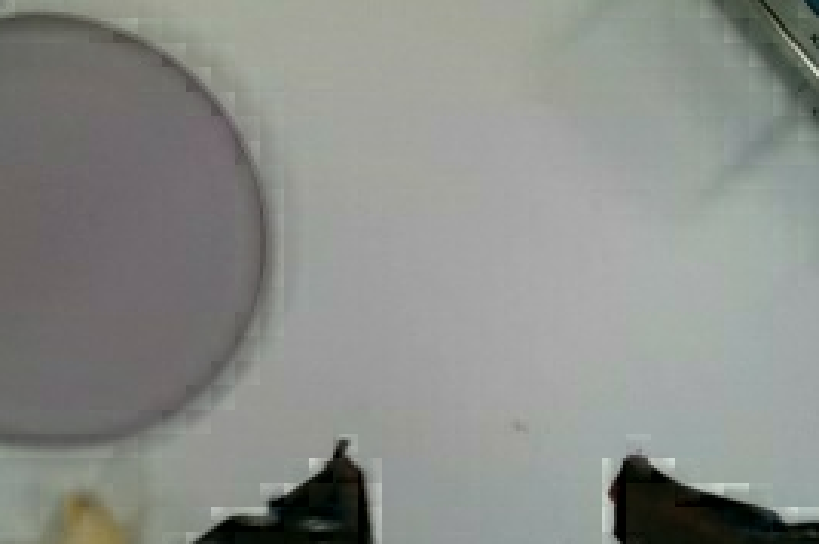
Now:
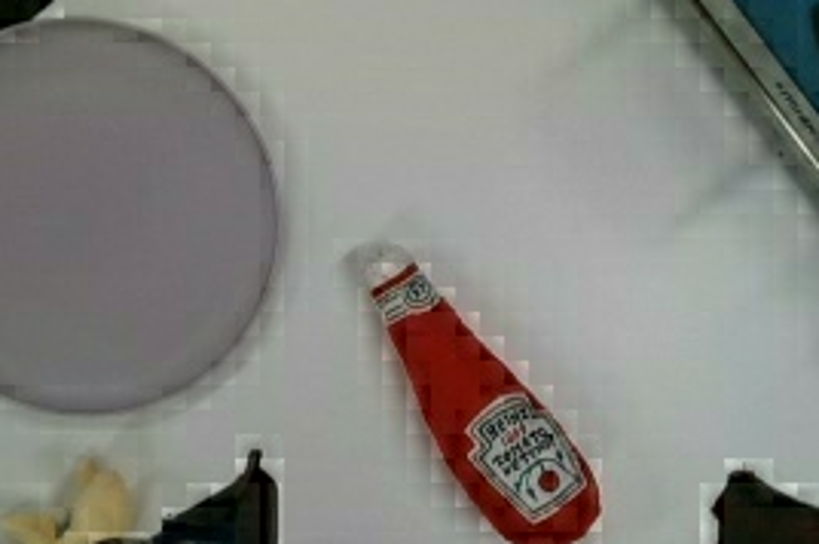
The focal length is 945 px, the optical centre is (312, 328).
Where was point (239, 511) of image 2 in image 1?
on the gripper
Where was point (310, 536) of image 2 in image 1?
out of view
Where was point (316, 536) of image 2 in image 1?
out of view
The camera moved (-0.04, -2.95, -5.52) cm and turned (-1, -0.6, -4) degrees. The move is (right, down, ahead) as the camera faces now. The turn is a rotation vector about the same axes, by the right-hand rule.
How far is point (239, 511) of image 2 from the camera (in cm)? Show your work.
Match in image 1: it moves with the camera, so can't triangulate
Estimated depth ≈ 13.6 cm
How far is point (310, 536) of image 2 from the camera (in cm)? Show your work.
Match in image 1: out of view, so can't triangulate
Estimated depth ≈ 57.7 cm
